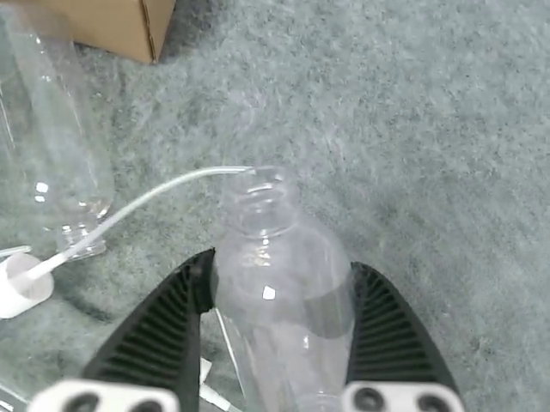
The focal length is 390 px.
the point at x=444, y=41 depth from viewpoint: 10.2 inches
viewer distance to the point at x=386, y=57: 9.6 inches
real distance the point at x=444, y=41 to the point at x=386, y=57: 1.8 inches
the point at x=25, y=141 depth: 7.5 inches
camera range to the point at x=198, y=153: 8.2 inches
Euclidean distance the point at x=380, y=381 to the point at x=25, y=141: 7.6 inches
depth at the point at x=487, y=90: 10.2 inches
